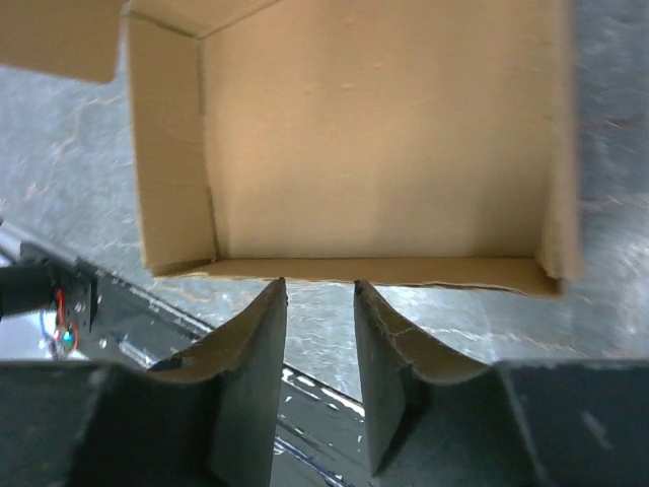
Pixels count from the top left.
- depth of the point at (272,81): 11 in
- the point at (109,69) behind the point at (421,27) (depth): 2 in
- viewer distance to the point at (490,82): 8 in
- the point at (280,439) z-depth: 12 in
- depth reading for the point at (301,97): 10 in
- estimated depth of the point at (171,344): 15 in
